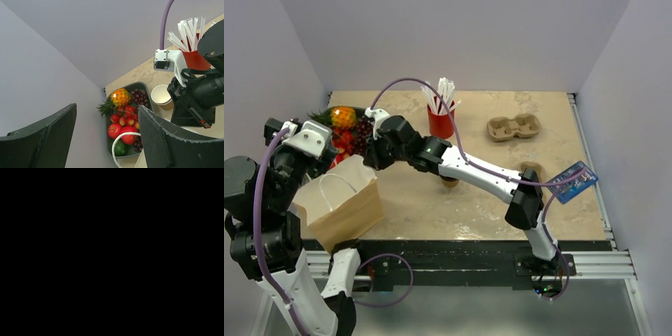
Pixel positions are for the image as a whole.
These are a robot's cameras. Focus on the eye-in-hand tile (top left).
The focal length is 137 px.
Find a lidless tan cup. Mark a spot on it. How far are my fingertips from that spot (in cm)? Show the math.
Where the fingertips would meet: at (106, 107), depth: about 14.8 cm
Lidless tan cup: at (161, 95), depth: about 55.8 cm
Ahead = object depth - fingertip depth = 55.8 - 14.8 = 41.0 cm
Right of the fingertips: about 20.3 cm
Down from the fingertips: about 1.9 cm
Total distance = sqrt(ahead^2 + right^2 + down^2) = sqrt(41.0^2 + 20.3^2 + 1.9^2) = 45.8 cm
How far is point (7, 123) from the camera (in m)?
0.349
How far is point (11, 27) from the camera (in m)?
0.535
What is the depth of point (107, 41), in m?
0.741
